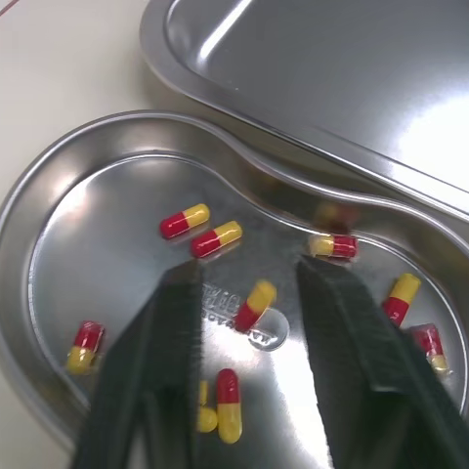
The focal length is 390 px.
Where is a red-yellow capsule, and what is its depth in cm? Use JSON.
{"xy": [262, 297], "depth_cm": 13.9}
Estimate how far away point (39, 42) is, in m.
0.19
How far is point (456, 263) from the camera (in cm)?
12.9
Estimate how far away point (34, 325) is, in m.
0.13
